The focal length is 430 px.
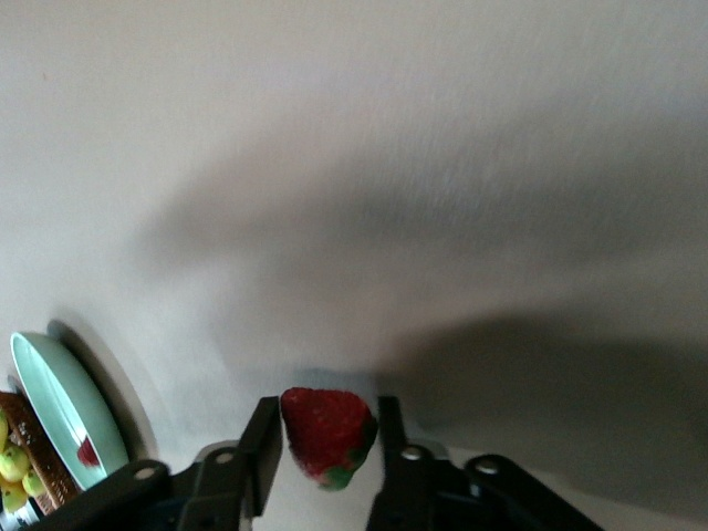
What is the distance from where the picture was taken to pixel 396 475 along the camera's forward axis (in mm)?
107

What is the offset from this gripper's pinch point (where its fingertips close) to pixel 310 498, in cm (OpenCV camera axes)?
(-1.4, 6.2, 6.0)

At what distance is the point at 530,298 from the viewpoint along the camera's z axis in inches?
4.51

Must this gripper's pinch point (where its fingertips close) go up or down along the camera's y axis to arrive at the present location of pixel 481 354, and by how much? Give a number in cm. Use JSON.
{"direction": "up", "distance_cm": 3.3}

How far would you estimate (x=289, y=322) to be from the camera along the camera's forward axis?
18.2 centimetres

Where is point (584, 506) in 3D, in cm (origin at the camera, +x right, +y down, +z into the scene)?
(6.7, 7.1, 12.5)

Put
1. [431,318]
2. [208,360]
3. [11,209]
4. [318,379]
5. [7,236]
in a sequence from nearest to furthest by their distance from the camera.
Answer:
[431,318]
[318,379]
[208,360]
[11,209]
[7,236]

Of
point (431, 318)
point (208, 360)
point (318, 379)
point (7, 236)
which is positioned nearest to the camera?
point (431, 318)

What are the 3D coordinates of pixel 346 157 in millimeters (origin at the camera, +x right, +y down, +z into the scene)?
(-3, -35, 135)

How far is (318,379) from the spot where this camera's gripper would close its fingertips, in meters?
0.024

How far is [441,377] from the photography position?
14.2cm

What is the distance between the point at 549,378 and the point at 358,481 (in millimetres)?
111

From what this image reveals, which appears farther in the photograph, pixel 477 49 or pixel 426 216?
pixel 426 216

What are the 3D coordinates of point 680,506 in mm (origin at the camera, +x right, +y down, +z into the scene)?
(83, 61, 109)

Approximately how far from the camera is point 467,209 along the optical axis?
0.383 ft

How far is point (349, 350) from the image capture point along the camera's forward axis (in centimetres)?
16.6

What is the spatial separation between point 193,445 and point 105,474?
0.135m

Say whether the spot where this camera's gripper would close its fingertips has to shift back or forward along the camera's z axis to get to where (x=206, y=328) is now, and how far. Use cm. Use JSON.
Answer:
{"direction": "forward", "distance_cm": 6.5}

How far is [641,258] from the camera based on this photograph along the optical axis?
0.095 metres

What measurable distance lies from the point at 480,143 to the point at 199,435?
0.266m

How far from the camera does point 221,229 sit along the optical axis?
18.9 centimetres

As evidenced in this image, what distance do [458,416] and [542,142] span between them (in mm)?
91

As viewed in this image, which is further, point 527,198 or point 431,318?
point 431,318

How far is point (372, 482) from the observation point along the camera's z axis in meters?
0.186

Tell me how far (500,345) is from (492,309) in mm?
12

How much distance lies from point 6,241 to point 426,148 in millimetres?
459

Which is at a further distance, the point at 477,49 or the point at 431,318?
the point at 431,318
